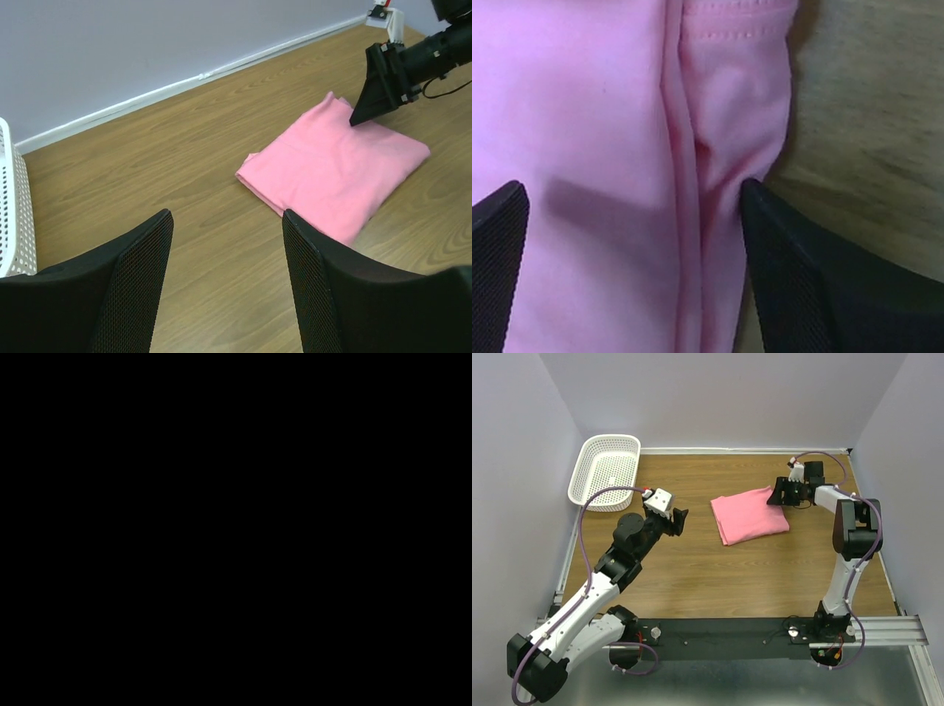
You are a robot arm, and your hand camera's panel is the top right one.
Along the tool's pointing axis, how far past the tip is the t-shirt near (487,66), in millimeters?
38 mm along the approach axis.
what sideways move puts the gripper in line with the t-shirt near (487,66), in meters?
Should be 0.045 m to the left.
